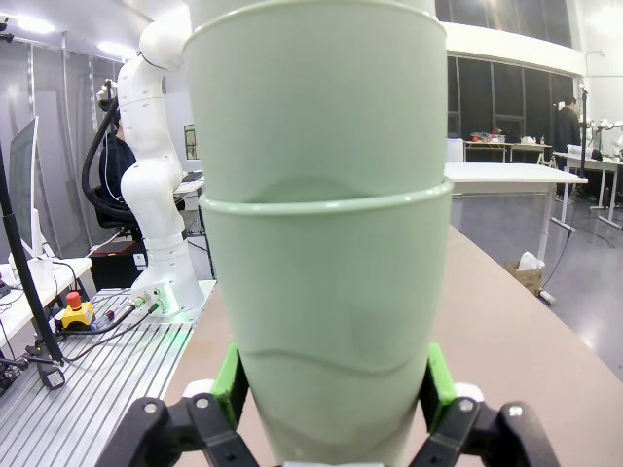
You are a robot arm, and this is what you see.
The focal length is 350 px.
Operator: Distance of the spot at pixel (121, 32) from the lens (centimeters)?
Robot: It's about 319.5 centimeters away.
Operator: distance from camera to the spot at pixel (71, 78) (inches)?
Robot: 121.2 inches.
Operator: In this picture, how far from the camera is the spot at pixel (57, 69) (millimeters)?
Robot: I'd estimate 2774 millimeters.
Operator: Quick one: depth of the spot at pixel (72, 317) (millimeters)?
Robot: Maybe 759 millimeters.
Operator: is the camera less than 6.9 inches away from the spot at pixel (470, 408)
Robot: yes
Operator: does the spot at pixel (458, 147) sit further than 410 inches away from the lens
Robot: no
